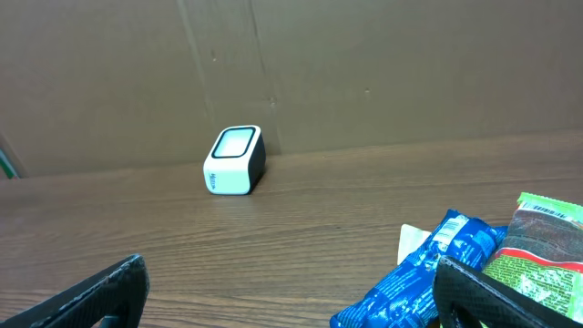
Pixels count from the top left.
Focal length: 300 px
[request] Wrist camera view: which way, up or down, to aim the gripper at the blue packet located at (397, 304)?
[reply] down
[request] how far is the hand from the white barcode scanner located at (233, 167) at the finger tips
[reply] 43.0cm
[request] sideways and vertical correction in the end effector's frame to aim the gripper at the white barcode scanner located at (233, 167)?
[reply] 9.9cm left / 14.9cm down
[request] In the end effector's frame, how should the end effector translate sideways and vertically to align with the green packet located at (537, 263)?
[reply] 18.4cm right / 8.7cm down
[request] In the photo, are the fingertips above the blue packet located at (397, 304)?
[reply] yes
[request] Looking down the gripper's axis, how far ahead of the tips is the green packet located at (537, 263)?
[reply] 9.6cm
